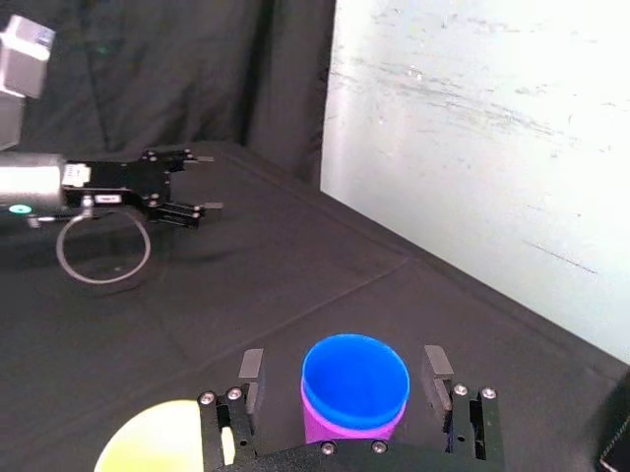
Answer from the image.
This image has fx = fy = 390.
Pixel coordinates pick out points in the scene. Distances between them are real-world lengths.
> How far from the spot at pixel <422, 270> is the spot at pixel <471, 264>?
34.7 cm
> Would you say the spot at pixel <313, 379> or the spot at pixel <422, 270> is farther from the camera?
the spot at pixel <422, 270>
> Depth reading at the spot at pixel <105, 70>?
69.0 cm
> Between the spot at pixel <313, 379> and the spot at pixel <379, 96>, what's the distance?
76.5 cm
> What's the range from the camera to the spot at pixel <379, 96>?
87.3 cm
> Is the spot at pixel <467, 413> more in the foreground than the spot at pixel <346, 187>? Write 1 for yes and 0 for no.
1
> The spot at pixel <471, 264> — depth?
79.2 cm
